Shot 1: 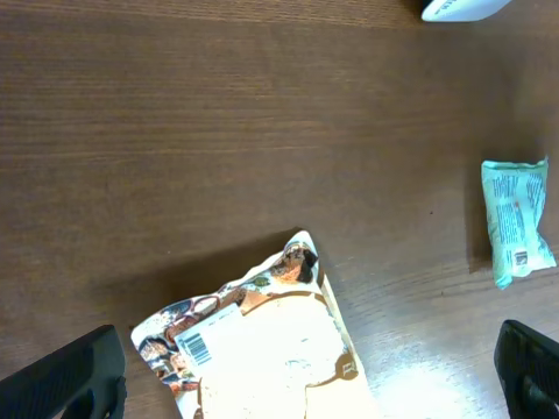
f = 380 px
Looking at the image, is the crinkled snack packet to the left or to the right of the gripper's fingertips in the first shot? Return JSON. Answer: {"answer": "right"}
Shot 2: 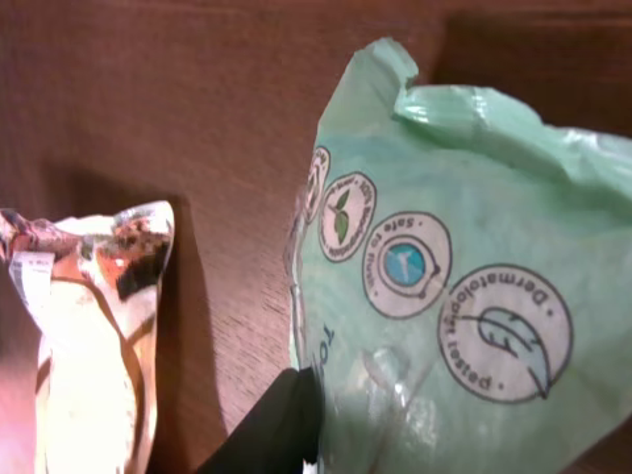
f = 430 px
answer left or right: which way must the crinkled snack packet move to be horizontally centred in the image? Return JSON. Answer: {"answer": "right"}
